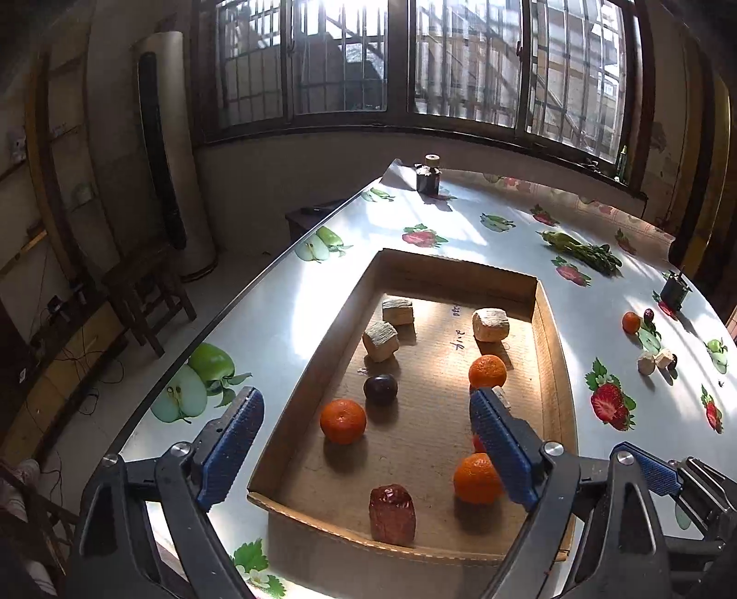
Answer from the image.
how far is the orange at (341, 419) from the beige crumbly block at (380, 337) in real life
(a) 140 millimetres (b) 81 millimetres (c) 242 millimetres (d) 47 millimetres
Answer:
b
Is the breadth of the orange at (341, 419) smaller than 20 millimetres?
(a) No (b) Yes
Answer:
a
Could you check which is nearer to the camera, the shallow cardboard tray or the beige crumbly block at (380, 337)?
(a) the shallow cardboard tray (b) the beige crumbly block
Answer:
a
How far away from the viewer does the orange at (341, 419) sit?
(a) 299 millimetres (b) 184 millimetres
Answer:
b
